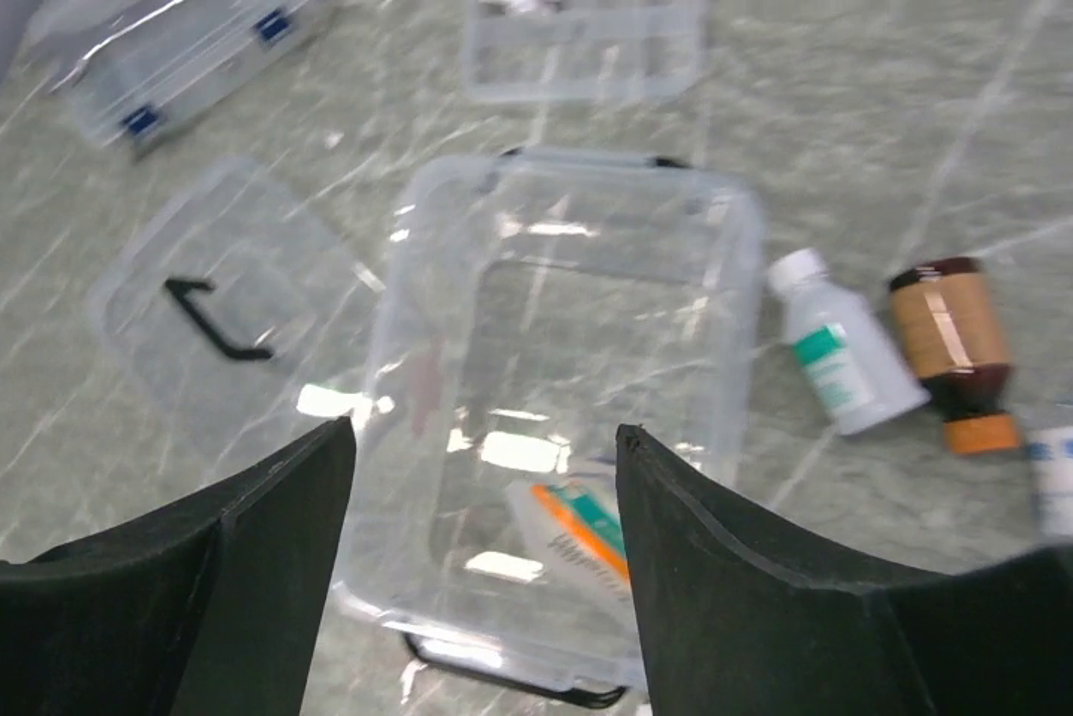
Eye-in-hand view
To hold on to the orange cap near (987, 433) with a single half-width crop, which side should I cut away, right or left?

left

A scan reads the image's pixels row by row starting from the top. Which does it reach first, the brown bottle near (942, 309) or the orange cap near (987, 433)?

the brown bottle

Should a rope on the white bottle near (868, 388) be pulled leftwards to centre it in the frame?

yes

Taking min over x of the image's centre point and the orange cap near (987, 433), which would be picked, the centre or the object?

the centre

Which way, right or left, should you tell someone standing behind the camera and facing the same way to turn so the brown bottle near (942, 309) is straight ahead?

right

